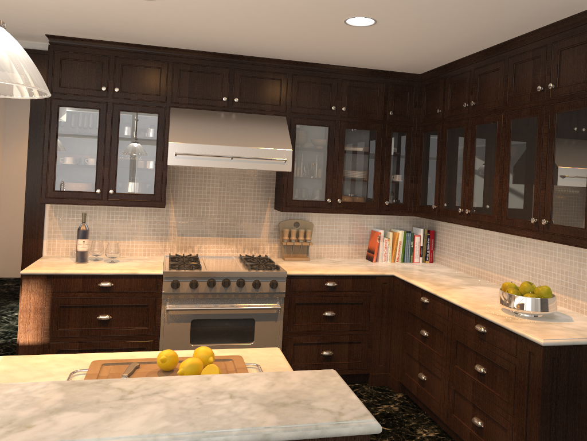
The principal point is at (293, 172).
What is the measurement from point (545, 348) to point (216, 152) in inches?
95.8

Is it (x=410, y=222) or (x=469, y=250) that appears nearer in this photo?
(x=469, y=250)

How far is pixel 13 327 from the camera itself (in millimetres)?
5022

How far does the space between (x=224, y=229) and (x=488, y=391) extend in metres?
2.39

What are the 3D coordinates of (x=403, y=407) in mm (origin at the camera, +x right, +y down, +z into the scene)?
(804, 1707, 3686)

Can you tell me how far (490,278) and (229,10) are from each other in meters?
2.72

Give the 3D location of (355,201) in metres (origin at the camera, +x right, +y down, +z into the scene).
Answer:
(0.53, 0.25, 4.34)

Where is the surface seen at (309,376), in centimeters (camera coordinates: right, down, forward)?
(4, 56, 138)

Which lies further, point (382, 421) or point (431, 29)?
point (382, 421)

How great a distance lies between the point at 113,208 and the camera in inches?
164

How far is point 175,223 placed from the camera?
427 centimetres

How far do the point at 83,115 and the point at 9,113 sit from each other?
416 cm

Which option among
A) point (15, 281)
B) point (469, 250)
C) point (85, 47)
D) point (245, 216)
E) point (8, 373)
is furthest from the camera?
point (15, 281)

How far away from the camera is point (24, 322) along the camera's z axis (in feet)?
11.3

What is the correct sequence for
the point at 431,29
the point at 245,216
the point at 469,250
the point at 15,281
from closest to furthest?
the point at 431,29, the point at 469,250, the point at 245,216, the point at 15,281

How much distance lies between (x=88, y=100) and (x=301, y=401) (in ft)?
10.6

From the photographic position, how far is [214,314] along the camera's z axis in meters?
3.74

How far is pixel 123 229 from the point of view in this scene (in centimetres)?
418

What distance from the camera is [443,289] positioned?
3.51 meters

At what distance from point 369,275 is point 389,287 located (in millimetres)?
198

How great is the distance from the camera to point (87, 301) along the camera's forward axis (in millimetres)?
3549

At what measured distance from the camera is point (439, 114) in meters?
4.12

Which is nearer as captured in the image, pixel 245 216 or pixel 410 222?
pixel 245 216
